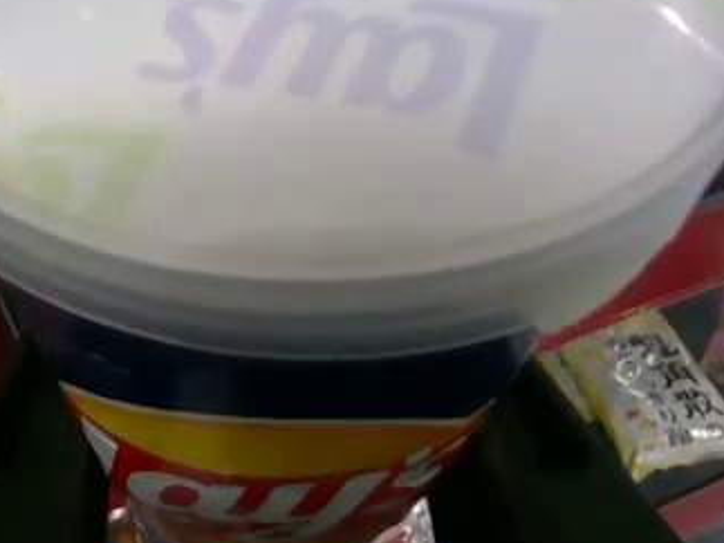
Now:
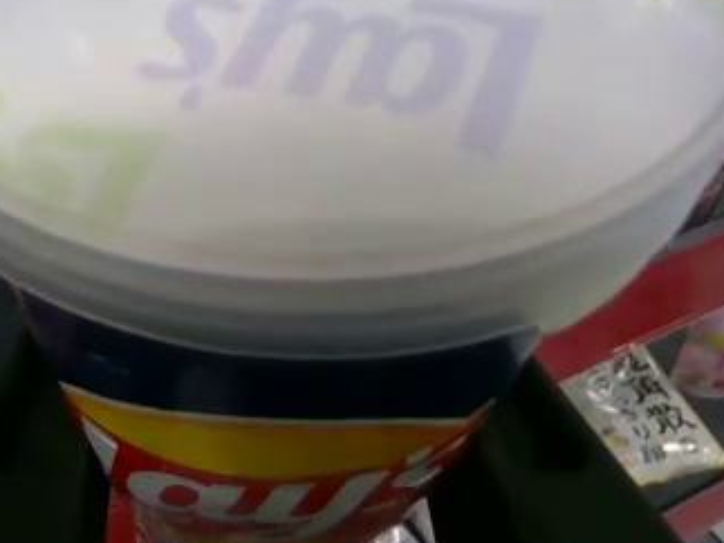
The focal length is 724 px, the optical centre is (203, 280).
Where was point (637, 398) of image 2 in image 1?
[665, 382]
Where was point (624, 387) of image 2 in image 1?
[652, 371]
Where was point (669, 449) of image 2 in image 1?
[695, 435]
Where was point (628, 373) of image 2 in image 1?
[657, 358]
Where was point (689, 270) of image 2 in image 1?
[713, 235]
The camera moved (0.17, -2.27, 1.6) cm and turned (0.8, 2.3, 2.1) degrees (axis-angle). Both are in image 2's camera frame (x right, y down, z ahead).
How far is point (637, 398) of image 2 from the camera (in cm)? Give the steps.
In image 1: (665, 382)
Lens distortion: small
Corrected for the turn = (665, 382) rotated by (-0.8, -2.3, -2.1) degrees = (629, 374)
Parallax in y = 374 − 398 = -24 px
Pixels from centre = 374 − 280 = 94 px
Depth = (focal length × move down − pixels from centre × move ahead) ÷ parallax = (724 × (-2.27) − 94 × 1.6) ÷ (-24) = (-1643.48 − 150.4) ÷ (-24) = -1793.88 ÷ (-24) = 74.7 cm
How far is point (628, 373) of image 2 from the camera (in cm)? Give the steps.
In image 1: (657, 358)
Lens distortion: small
Corrected for the turn = (657, 358) rotated by (-0.8, -2.3, -2.1) degrees = (621, 350)
Parallax in y = 350 − 373 = -23 px
Pixels from centre = 350 − 280 = 70 px
Depth = (focal length × move down − pixels from centre × move ahead) ÷ parallax = (724 × (-2.27) − 70 × 1.6) ÷ (-23) = (-1643.48 − 112) ÷ (-23) = -1755.48 ÷ (-23) = 76.3 cm
